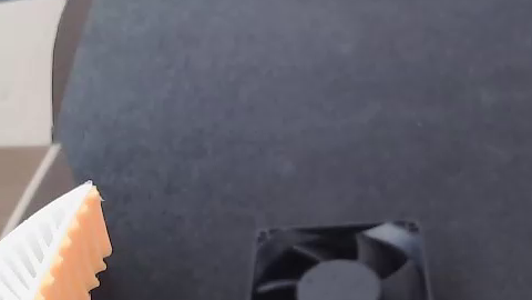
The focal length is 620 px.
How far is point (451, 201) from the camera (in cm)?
39.6
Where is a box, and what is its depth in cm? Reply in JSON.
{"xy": [4, 106], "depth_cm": 34.4}
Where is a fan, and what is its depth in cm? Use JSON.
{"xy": [343, 293], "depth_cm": 29.6}
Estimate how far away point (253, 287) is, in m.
0.309
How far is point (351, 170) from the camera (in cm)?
43.4
